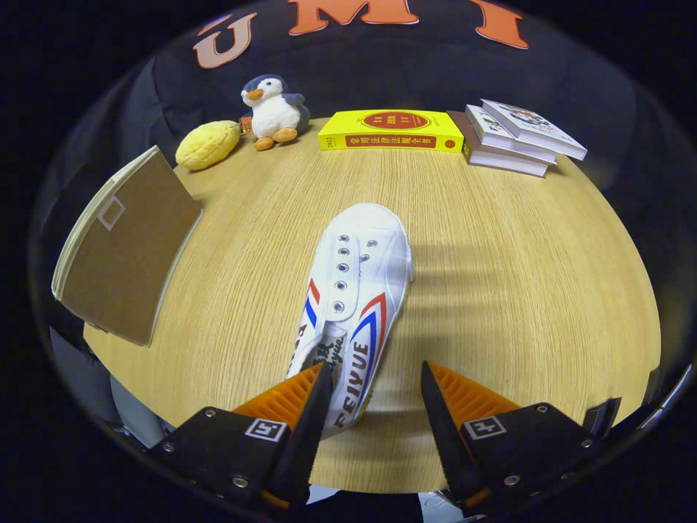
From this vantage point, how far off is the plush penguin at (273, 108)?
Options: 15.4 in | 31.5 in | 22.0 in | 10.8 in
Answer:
15.4 in
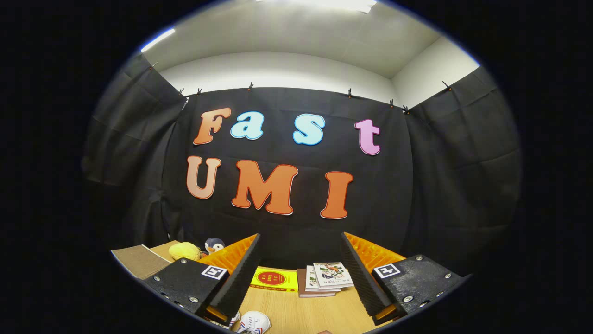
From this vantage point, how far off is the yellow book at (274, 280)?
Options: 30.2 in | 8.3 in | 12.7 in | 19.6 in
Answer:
19.6 in
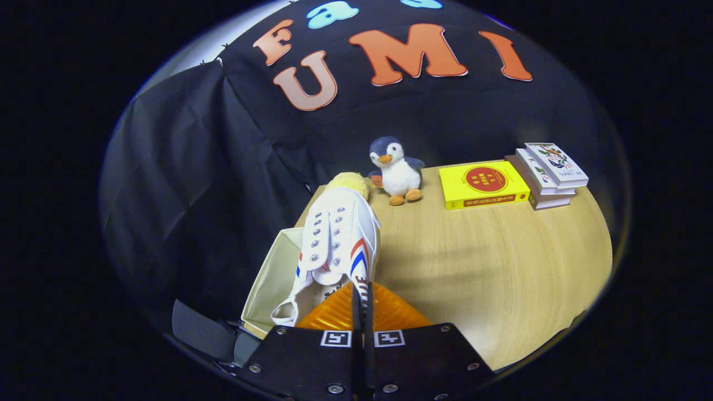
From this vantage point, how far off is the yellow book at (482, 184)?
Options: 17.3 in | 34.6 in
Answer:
17.3 in
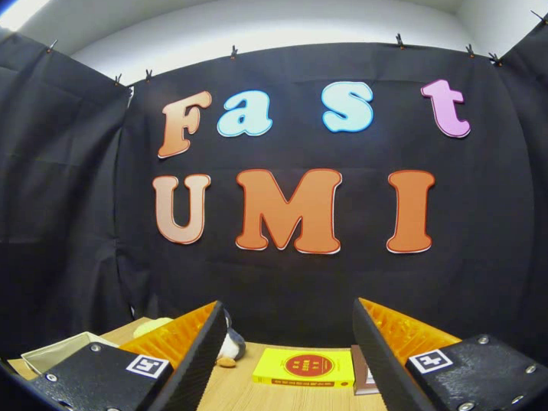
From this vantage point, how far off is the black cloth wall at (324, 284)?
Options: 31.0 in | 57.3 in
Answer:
31.0 in
